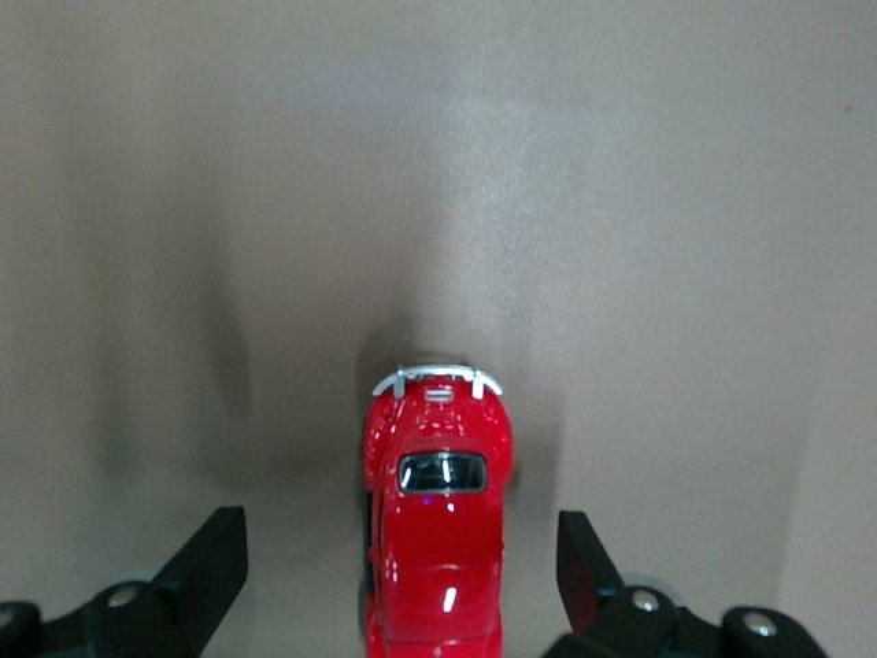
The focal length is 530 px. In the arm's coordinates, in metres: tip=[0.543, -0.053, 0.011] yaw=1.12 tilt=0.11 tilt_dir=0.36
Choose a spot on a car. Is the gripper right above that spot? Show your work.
Car: at (436, 444)
Spot straight below the gripper: (406, 524)
Error right in the picture ≈ 0.008 m
Error up in the picture ≈ 0.031 m
Picture right, in the arm's axes = (cos(yaw), sin(yaw)) = (cos(1.12), sin(1.12)) = (0.436, 0.900)
Picture up, in the arm's axes = (-sin(yaw), cos(yaw)) = (-0.900, 0.436)
Move = error right × picture right + error up × picture up = 0.008 × (0.436, 0.900) + 0.031 × (-0.900, 0.436) = (-0.024, 0.021) m
New position = tip + move = (0.543, -0.053) + (-0.024, 0.021) = (0.519, -0.032) m
Distance to move = √((-0.024)² + 0.021²) = 0.032 m
Lined up (within 0.02 m)? 0.032 ≥ 0.02, so no
